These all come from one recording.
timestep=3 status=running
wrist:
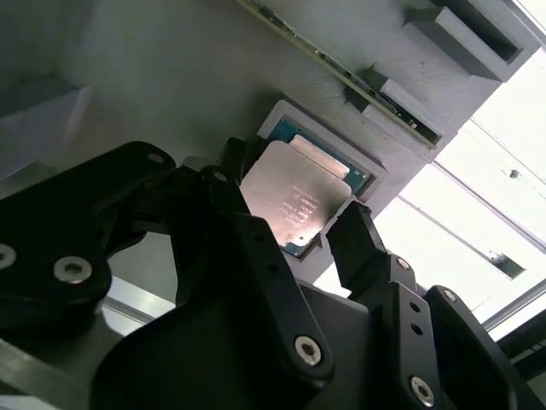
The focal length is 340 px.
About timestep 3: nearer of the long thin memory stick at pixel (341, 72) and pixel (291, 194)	the long thin memory stick at pixel (341, 72)
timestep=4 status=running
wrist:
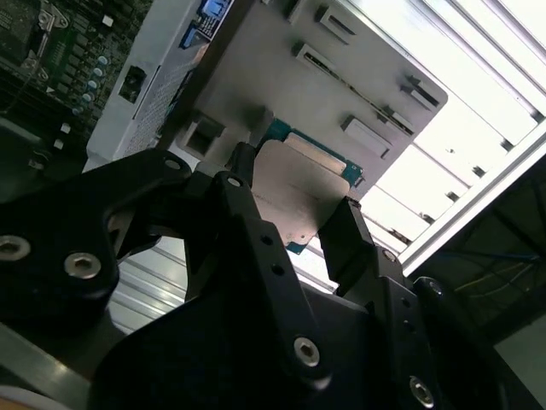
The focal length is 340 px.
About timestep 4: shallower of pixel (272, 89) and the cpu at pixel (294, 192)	the cpu at pixel (294, 192)
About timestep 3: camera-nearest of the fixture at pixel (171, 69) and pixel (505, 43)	pixel (505, 43)
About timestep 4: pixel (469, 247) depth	1378 millimetres
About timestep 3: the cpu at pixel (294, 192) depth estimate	147 millimetres
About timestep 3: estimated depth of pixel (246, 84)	140 millimetres
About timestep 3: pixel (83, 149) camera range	153 millimetres
